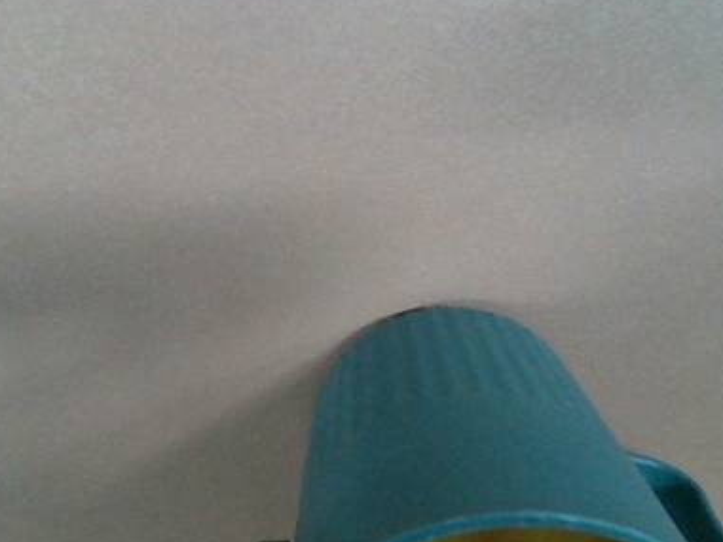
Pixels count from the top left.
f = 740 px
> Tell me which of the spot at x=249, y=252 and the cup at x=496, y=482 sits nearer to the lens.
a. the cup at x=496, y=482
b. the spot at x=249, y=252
a. the cup at x=496, y=482
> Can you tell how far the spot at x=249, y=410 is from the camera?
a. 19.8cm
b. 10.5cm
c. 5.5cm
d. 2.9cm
a. 19.8cm
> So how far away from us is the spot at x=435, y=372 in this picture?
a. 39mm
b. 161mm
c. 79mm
b. 161mm
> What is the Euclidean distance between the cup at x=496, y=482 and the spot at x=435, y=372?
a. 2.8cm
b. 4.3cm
b. 4.3cm
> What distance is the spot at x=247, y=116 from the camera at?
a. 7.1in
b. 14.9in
a. 7.1in
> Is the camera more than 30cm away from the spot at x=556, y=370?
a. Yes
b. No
b. No
